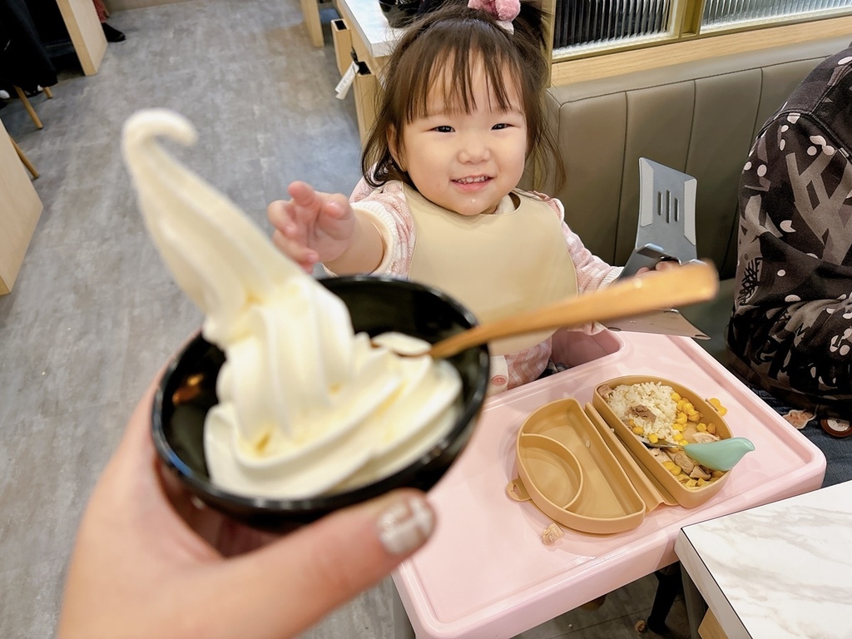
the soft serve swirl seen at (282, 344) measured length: 6.0 in
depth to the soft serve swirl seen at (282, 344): 10.6 in
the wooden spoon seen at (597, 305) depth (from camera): 9.7 in
